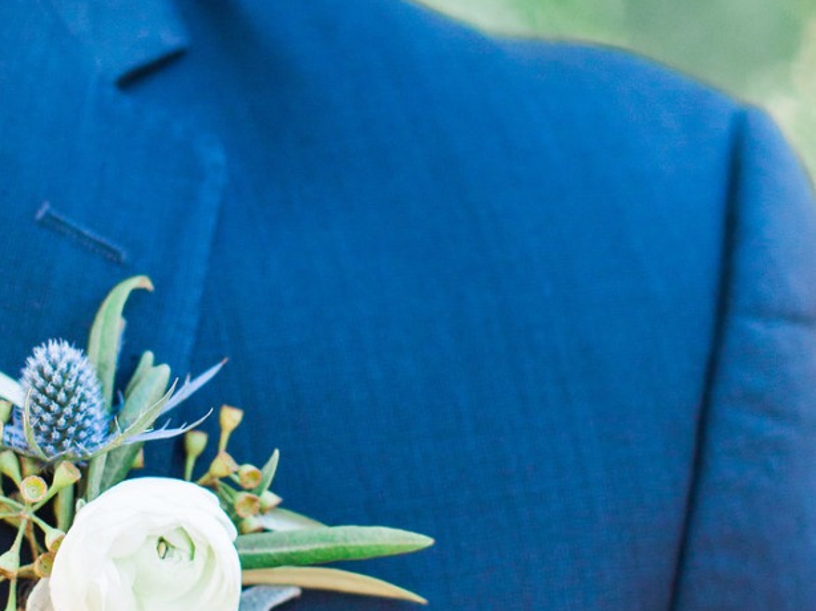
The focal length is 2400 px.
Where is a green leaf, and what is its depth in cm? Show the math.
Position in the image: (326, 546)
Opposite edges: (237, 550), (431, 538)
Size in pixels = sqrt((431 - 237)**2 + (550 - 538)**2) = 194 px
True size ~ 3.8 cm
Distance = focal length * true size / size in pixels = 2400 * 3.8 / 194 = 47.0 cm
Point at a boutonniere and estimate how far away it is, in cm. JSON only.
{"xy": [118, 542], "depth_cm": 44.6}
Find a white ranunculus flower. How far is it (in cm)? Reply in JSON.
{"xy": [144, 581], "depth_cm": 44.6}
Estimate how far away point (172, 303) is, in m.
0.51
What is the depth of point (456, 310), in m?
0.53
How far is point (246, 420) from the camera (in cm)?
51.2
